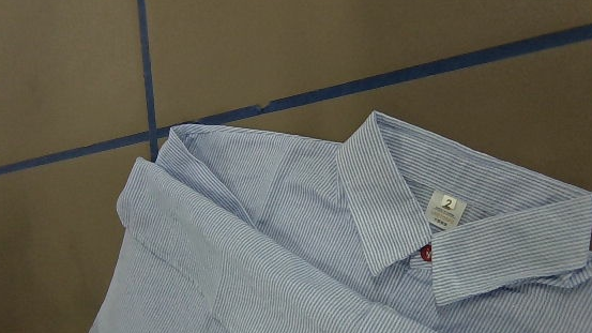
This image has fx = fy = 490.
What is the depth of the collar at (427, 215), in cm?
34.3
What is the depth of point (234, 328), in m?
0.432
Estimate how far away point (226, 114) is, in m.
0.449
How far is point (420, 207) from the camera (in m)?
0.369
